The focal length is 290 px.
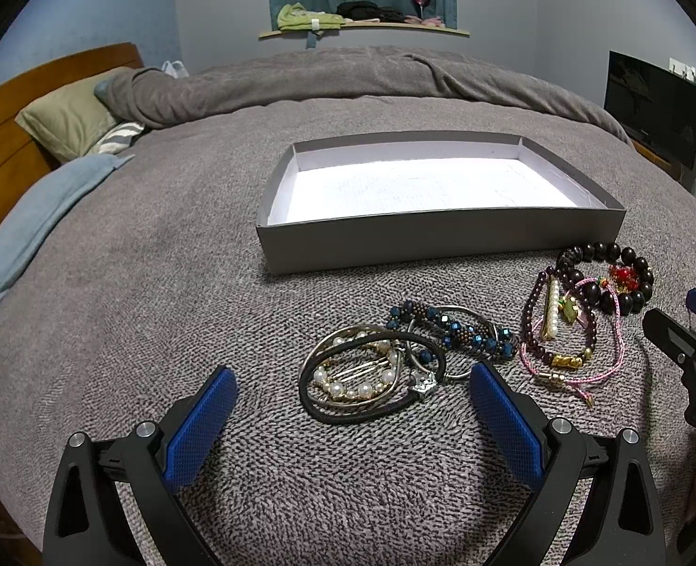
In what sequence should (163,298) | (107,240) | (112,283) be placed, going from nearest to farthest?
(163,298)
(112,283)
(107,240)

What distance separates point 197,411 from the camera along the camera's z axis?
7.8 cm

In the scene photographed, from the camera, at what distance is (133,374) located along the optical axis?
0.119 m

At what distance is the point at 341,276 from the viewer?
0.175 metres

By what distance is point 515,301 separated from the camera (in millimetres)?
148

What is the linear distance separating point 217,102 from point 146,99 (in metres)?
0.306

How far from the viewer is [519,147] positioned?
0.296 m

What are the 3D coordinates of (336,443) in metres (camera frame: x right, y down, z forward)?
(-0.005, 0.062, 0.099)

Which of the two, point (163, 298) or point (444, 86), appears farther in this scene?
point (444, 86)

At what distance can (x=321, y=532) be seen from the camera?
76 millimetres

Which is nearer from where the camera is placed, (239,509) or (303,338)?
(239,509)

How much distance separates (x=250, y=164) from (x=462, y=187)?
26.6 cm

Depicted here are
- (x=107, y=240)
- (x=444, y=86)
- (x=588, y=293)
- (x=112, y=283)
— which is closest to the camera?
(x=588, y=293)

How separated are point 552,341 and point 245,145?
19.06 inches

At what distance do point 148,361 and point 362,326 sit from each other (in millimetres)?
120

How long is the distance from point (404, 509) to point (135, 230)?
358mm

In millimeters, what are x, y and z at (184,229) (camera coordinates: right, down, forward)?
(-162, -53, 249)

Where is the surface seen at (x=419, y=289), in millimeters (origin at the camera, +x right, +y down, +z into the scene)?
(41, 3, 163)

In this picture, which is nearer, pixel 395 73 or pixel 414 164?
pixel 414 164

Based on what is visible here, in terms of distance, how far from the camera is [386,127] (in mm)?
422

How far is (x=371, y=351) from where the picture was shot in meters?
0.133

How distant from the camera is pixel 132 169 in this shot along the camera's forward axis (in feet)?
1.487

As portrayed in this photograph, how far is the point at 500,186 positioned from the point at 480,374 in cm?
22.6
